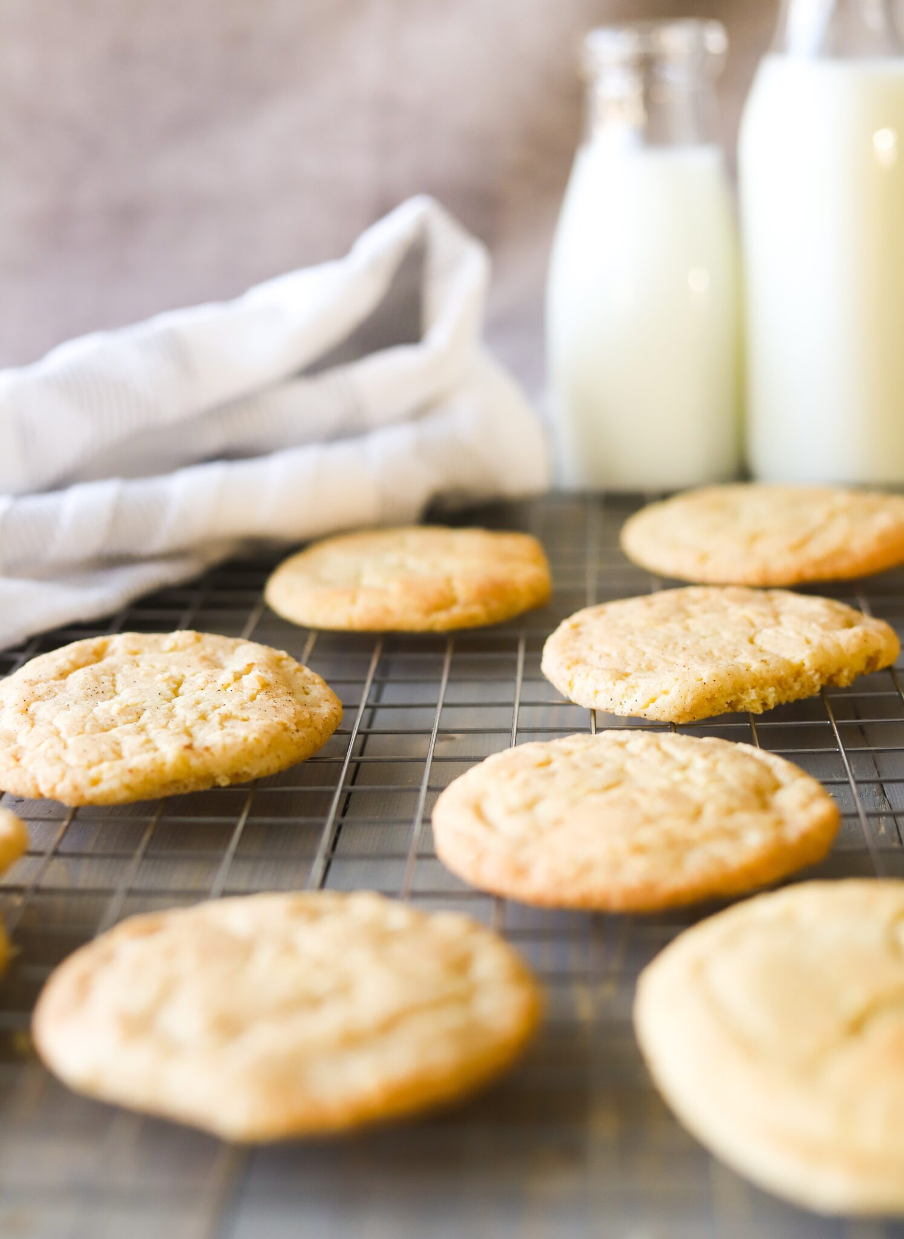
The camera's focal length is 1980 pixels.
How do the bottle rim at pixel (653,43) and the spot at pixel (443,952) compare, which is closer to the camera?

spot at pixel (443,952)

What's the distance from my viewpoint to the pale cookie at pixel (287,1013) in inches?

14.1

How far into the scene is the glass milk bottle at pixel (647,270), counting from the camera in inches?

22.4

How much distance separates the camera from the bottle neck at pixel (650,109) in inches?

22.1

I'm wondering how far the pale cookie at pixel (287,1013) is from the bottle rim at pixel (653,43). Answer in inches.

12.1

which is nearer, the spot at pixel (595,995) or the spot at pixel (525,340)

spot at pixel (595,995)

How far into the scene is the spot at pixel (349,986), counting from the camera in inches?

14.3

